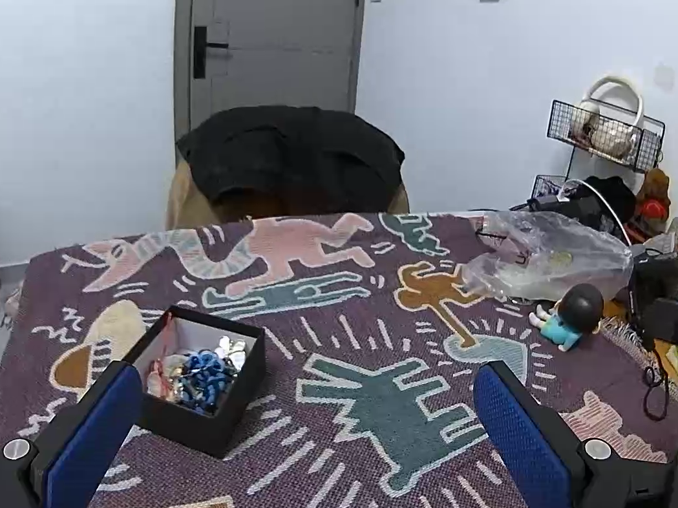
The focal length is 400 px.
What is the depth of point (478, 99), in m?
1.158
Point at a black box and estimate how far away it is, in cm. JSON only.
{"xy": [203, 432], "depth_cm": 28.1}
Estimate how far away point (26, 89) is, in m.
1.284
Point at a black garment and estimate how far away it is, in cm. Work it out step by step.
Pixel: (328, 160)
Edge pixels: (179, 149), (399, 167)
Size in the image = sqrt((399 - 179)**2 + (167 - 149)**2) = 221 px
Physical size ~ 47.7 cm
Distance from the camera = focal length * physical size / size in the image = 400 * 47.7 / 221 = 86.3 cm
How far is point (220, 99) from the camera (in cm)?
165.9
